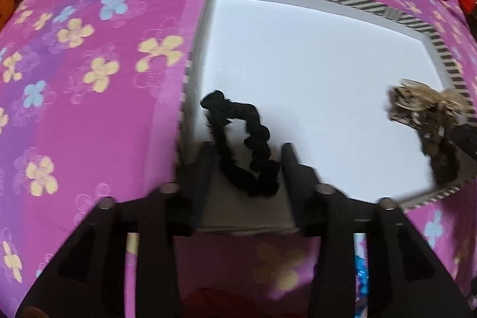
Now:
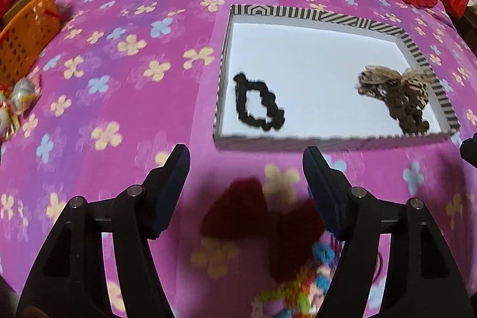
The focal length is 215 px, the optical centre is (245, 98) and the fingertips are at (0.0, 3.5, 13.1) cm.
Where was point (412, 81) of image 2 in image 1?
[449, 104]
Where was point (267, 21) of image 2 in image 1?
out of view
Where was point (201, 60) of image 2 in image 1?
[163, 56]
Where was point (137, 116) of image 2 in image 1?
[75, 148]
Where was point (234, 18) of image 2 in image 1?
out of view
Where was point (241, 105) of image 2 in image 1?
[218, 149]
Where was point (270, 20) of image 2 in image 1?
out of view
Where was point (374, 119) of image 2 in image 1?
[404, 159]
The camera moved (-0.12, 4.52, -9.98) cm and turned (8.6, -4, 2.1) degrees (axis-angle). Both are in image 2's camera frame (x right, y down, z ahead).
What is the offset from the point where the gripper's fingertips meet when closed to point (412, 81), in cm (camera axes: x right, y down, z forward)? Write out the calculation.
Same point in image 1: (449, 104)
Lens distortion: too large to triangulate
Depth by eye ≈ 23.7 cm
Right of the camera ≈ 23.7 cm
Down from the camera ≈ -2.4 cm
From the fingertips = (right, down, depth) - fingertips = (23.7, -2.4, 23.7) - (0.0, 3.5, 13.1) = (23.7, -5.9, 10.6) cm
Between the fingers? no
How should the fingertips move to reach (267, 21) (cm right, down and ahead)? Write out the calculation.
Same point in image 1: out of view, so can't triangulate
Depth by eye ≈ 33.7 cm
Right of the camera ≈ 3.6 cm
Down from the camera ≈ -12.6 cm
From the fingertips = (right, down, depth) - fingertips = (3.6, -12.6, 33.7) - (0.0, 3.5, 13.1) = (3.6, -16.1, 20.6) cm
Between the fingers? no
